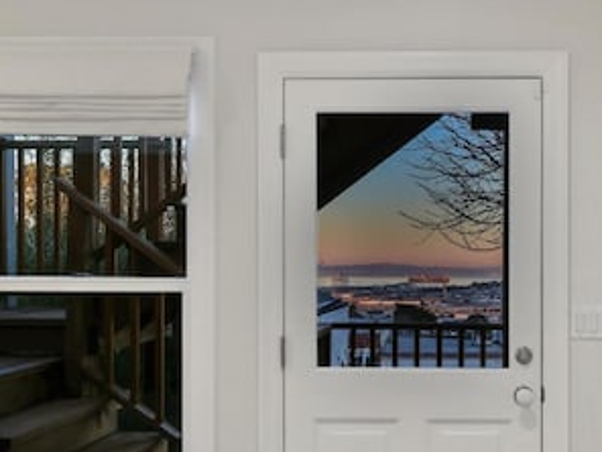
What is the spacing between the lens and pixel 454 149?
8.85ft

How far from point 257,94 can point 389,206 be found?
0.61 m

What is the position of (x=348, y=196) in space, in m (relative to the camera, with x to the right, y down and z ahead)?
(0.17, -0.10, 2.73)

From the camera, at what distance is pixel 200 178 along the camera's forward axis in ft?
9.03

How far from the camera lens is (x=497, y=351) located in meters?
2.62

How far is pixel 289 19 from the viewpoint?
2781mm

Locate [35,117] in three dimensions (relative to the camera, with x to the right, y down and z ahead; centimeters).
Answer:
(-91, -37, 274)

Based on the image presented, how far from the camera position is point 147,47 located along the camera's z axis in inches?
109

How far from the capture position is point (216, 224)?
2.74 m

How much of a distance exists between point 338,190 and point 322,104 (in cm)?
30

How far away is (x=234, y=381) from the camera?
2.69 metres

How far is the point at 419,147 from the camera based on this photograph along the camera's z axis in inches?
107

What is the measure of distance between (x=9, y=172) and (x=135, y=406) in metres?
1.00

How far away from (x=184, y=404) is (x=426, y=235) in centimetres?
106

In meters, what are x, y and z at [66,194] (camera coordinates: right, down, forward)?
(-0.87, -0.11, 2.93)

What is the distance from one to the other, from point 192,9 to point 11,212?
1014 millimetres

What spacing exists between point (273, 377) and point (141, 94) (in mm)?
1081

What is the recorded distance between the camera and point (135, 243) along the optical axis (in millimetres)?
2868
